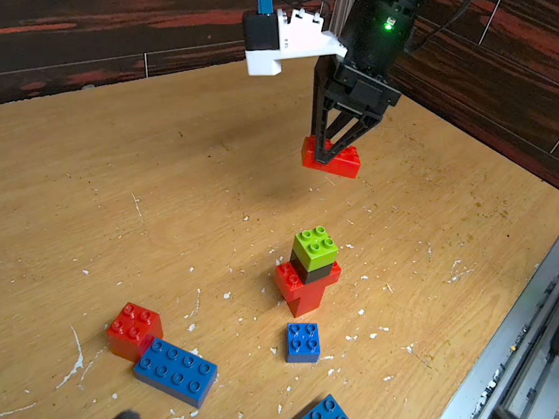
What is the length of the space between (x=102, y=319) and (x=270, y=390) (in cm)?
17.6

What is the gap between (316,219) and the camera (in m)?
0.490

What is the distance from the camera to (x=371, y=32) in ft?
1.001

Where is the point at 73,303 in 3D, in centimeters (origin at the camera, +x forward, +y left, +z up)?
(36.0, 20.2, -8.8)

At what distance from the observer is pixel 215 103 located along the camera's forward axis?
2.172 feet

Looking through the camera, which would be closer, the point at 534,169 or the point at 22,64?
the point at 22,64

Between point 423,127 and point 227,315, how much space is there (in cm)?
57.5

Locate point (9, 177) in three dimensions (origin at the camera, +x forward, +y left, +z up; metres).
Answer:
(0.465, 0.332, 0.036)

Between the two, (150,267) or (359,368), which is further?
(150,267)

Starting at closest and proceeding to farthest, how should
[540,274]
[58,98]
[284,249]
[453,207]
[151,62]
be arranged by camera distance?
[284,249]
[540,274]
[453,207]
[58,98]
[151,62]

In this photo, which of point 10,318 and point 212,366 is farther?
point 10,318

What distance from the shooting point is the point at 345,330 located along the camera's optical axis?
1.244ft

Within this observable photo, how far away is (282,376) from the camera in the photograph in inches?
13.19

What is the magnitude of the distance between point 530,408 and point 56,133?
680mm

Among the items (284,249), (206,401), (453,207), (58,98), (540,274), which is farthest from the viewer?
(58,98)

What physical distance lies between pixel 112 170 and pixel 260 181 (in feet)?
0.662

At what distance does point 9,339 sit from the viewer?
0.329 meters

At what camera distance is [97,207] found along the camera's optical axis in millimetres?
450

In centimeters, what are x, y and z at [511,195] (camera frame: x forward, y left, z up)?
(61.0, -42.2, 2.4)

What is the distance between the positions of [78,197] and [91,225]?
1.95 inches

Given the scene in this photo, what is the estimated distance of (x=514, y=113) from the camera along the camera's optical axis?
0.711m

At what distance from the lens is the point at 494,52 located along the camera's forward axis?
2.312ft

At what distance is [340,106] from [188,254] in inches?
9.15
